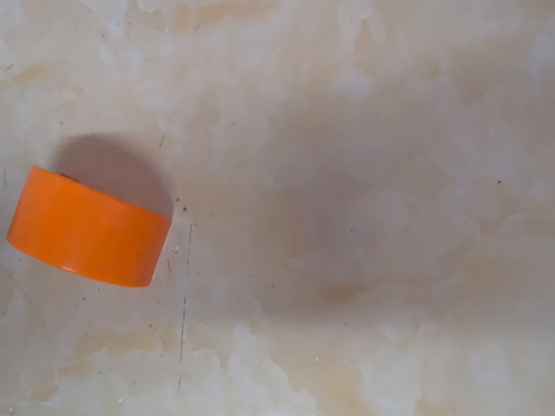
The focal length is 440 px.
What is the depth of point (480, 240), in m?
0.19
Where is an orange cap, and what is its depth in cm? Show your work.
Pixel: (78, 230)
Edges: (17, 205), (158, 259)
Span in the image = √((158 - 17)² + (259 - 205)²) = 151 px
Physical span ≈ 6.1 cm
Distance = focal length · physical span / span in the image = 440 · 6.1 / 151 = 17.8 cm
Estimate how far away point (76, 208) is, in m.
0.18
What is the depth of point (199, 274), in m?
0.20
